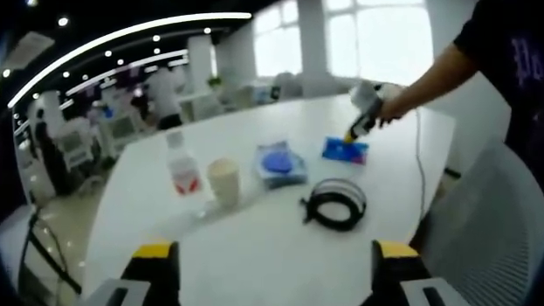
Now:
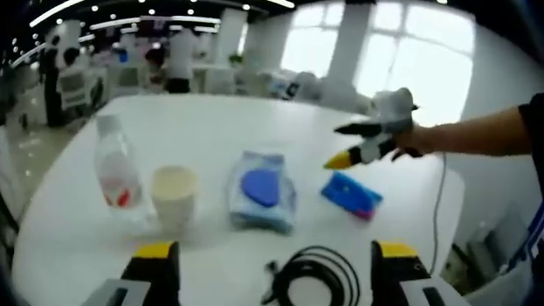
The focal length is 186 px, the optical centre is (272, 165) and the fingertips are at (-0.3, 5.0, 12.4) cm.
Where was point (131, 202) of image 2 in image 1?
[198, 187]
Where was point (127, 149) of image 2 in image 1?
[189, 154]
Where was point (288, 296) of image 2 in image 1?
[320, 213]
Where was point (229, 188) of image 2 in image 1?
[256, 169]
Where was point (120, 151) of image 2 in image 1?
[187, 155]
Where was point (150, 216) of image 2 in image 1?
[208, 200]
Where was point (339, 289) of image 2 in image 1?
[353, 205]
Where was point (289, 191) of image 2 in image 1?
[298, 160]
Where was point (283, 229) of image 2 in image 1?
[301, 180]
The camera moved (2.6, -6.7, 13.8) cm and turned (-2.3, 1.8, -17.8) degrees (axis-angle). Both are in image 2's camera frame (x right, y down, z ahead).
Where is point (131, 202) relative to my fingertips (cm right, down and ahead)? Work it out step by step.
Same point in image 1: (198, 187)
Lens distortion: too large to triangulate
Estimated depth: about 17.5 cm
Right of the camera: about -17.2 cm
Down from the camera: about 4.5 cm
From the fingertips = (right, down, depth) - fingertips = (-17.2, 4.5, 17.5) - (-0.3, 5.0, 12.4) = (-16.9, -0.5, 5.1) cm
Is that point where the fingertips would close? no
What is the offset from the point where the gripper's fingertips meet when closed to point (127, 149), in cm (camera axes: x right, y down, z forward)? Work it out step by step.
Same point in image 1: (189, 154)
Lens distortion: too large to triangulate
Estimated depth: about 17.1 cm
Right of the camera: about -17.4 cm
Down from the camera: about -2.0 cm
From the fingertips = (right, down, depth) - fingertips = (-17.4, -2.0, 17.1) - (-0.3, 5.0, 12.4) = (-17.1, -7.0, 4.7) cm
Is that point where the fingertips would close? no
